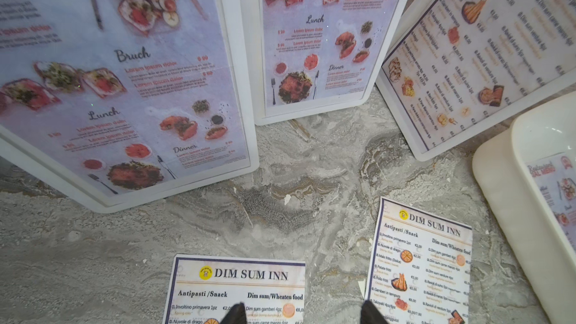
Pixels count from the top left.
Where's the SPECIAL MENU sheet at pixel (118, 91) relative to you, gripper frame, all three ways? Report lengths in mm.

116 to the left, 78 up, 85 forward

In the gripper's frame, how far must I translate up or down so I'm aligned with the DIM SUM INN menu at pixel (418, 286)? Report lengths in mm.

131 down

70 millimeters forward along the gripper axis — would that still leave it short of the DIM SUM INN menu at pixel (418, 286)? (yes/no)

yes

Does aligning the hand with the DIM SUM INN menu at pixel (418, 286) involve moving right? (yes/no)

yes

